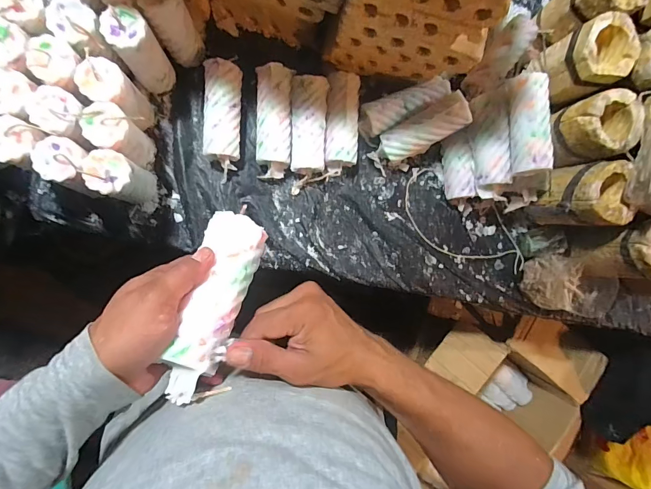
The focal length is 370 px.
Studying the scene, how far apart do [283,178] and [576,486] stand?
1.673 ft

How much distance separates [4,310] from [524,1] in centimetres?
160.7

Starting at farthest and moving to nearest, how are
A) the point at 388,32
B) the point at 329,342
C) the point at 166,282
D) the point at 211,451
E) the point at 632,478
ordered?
the point at 632,478
the point at 388,32
the point at 329,342
the point at 166,282
the point at 211,451

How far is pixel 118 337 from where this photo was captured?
0.850ft

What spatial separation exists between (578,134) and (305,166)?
1.299 ft

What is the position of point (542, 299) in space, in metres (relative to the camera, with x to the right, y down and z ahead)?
(0.358, 0.091, 0.611)

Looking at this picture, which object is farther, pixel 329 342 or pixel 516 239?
pixel 516 239

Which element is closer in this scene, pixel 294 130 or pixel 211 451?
pixel 211 451

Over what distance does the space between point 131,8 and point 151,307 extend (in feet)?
1.28

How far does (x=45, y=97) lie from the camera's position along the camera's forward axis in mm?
429

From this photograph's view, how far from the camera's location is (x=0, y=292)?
1171 millimetres

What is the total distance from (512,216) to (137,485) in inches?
25.86

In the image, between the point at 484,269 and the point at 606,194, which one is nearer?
the point at 606,194

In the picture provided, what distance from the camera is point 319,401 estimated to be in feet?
0.98

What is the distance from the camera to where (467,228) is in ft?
2.12

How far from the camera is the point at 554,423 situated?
890 mm

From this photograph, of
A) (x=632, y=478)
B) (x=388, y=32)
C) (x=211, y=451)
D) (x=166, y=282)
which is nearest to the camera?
(x=211, y=451)

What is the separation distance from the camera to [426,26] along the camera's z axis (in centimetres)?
42.9

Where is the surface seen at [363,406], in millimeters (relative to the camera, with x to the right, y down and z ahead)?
(34, 143, 328)

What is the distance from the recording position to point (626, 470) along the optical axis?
1.13 m

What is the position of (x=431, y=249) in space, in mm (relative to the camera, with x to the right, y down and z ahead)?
(181, 9, 635)

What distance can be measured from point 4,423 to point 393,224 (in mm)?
522

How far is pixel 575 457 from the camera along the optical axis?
1161 mm
